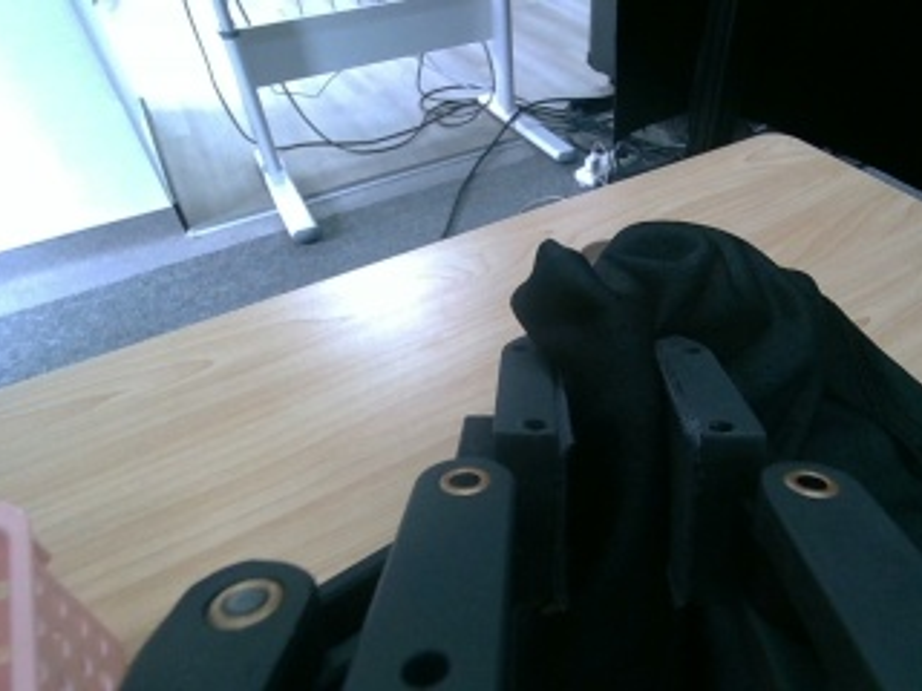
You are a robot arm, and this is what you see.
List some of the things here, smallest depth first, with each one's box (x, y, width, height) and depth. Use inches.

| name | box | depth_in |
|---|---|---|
| white metal desk frame | [213, 0, 363, 242] | 62.7 |
| black cable | [279, 98, 165, 57] | 77.3 |
| black cable | [415, 43, 81, 84] | 82.6 |

